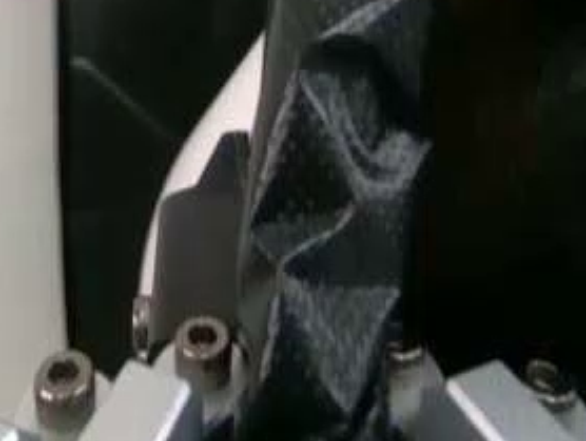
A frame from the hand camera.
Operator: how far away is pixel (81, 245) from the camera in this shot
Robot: 35.9 centimeters.
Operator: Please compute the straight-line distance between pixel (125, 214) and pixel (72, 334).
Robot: 6.3 centimeters.
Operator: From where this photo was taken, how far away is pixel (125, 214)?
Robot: 36.9 centimeters.
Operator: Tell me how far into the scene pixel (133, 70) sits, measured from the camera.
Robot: 34.4 centimeters.
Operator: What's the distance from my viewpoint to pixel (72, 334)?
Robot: 38.1 centimeters.
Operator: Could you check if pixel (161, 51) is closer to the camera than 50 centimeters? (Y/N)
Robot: Y.
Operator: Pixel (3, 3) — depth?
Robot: 34.5 centimeters.
